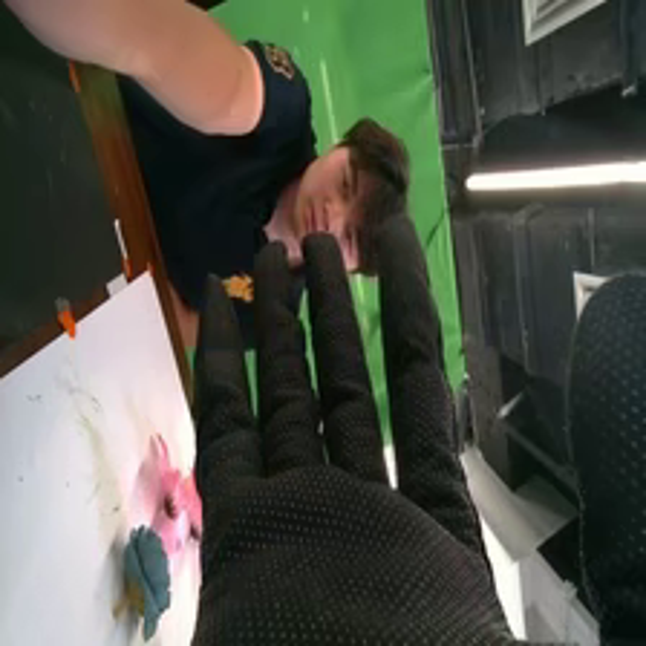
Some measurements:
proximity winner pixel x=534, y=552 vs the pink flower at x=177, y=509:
The pink flower at x=177, y=509.
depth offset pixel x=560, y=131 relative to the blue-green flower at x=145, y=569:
1.74 m.
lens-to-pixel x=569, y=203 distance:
1.95 m.
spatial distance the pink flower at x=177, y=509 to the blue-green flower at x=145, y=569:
0.08 m.
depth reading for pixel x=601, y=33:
1.66 m.
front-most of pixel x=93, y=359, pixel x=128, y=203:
Pixel x=93, y=359.
